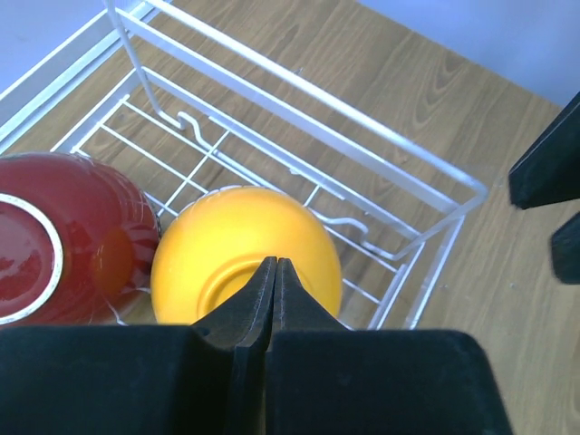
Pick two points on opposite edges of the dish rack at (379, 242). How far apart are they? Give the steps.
Real span ≈ 26.4 cm
Opposite edges: (46, 58), (446, 259)
Span in pixels = √((446 − 46)² + (259 − 58)²) = 448 px
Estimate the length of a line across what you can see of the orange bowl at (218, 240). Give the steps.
Real span ≈ 9.3 cm
Opposite edges: (154, 258), (334, 248)
Span in pixels = √((334 − 154)² + (258 − 248)²) = 180 px
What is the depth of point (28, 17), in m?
0.302
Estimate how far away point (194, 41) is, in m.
0.367
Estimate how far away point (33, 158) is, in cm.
17.9
